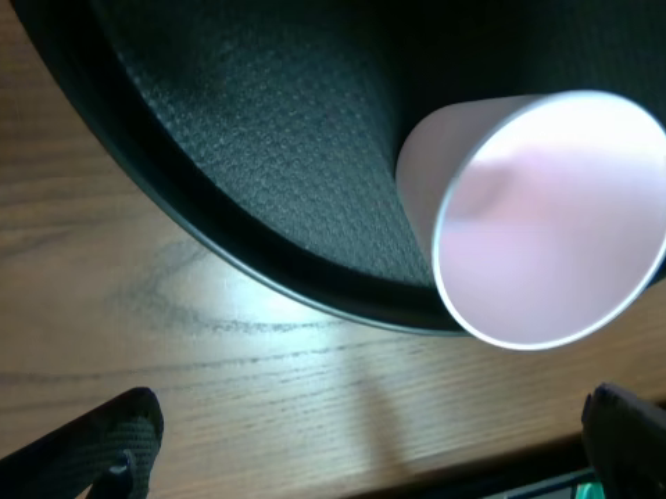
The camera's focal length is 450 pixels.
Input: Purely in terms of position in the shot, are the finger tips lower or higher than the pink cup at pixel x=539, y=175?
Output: Lower
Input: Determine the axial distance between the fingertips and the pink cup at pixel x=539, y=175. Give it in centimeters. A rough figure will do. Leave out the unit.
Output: 11
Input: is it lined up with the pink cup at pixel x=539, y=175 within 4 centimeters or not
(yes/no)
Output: No
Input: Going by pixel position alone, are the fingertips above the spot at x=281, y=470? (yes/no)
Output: Yes
